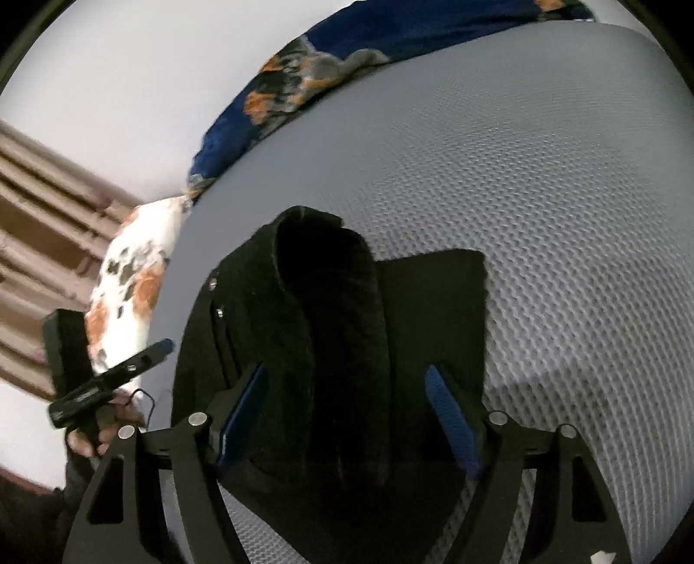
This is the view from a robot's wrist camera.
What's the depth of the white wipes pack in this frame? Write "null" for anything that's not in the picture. null
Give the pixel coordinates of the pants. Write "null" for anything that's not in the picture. [338, 321]
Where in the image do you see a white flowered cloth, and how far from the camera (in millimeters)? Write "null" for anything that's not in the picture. [130, 278], 605 millimetres
